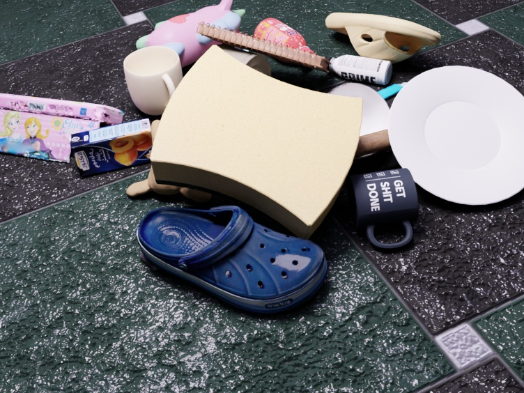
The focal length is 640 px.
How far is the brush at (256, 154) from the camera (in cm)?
85.6
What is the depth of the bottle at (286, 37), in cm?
119.5
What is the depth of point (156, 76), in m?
1.06
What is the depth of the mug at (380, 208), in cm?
83.7
